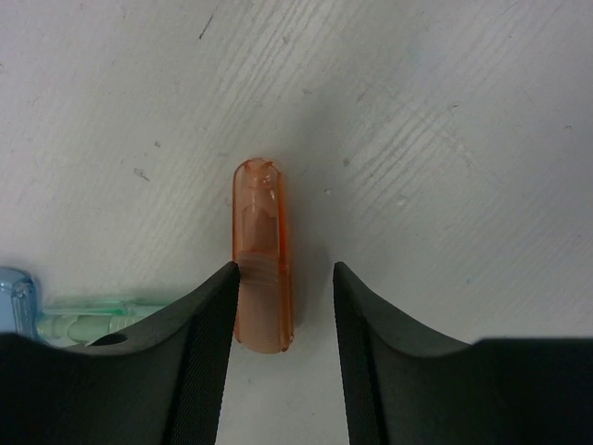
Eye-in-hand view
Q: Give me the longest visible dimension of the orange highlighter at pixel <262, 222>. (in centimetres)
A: Maybe 8 centimetres.
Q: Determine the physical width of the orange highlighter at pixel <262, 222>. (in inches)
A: It's about 1 inch across.
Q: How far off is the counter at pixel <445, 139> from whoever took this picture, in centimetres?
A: Close to 14 centimetres.
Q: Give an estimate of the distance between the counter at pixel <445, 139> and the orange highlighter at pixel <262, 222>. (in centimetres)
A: I get 8 centimetres.
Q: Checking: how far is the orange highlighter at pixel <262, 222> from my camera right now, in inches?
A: I'd estimate 6 inches.
